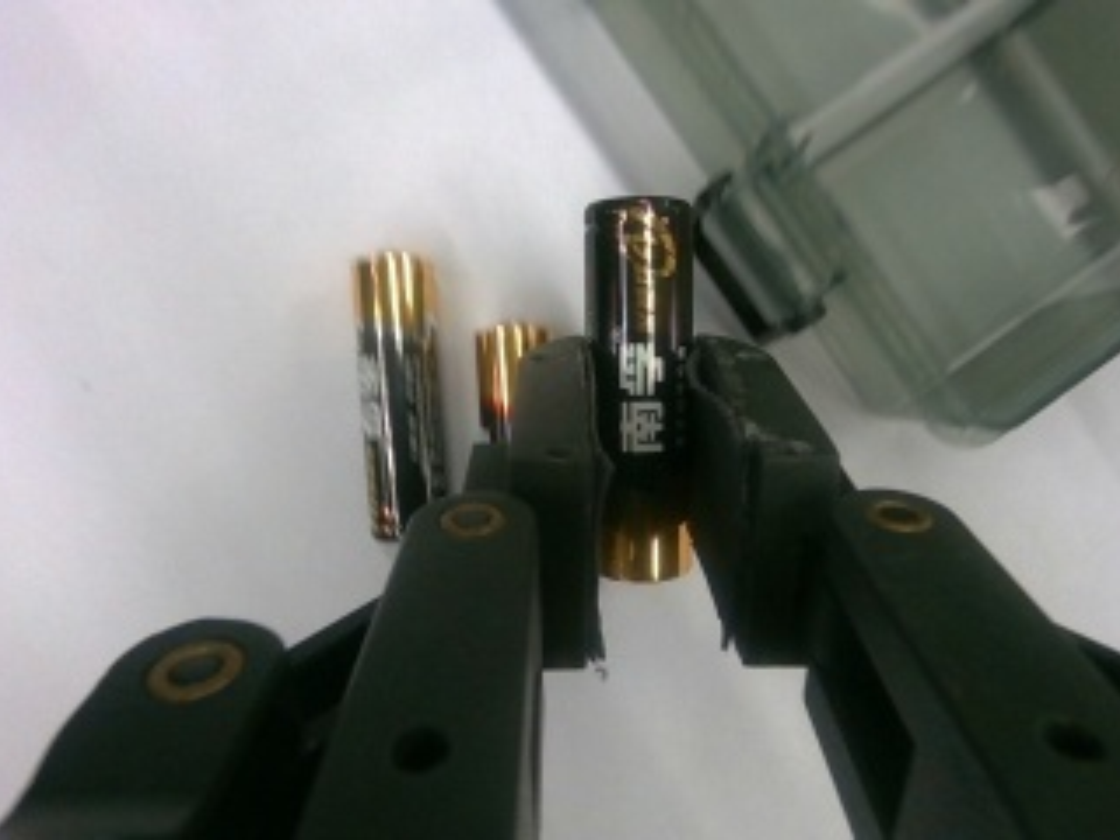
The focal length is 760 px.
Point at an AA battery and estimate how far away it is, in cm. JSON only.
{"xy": [397, 302], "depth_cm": 12.8}
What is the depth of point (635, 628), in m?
0.14
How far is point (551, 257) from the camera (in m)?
0.14
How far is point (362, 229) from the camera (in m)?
0.14
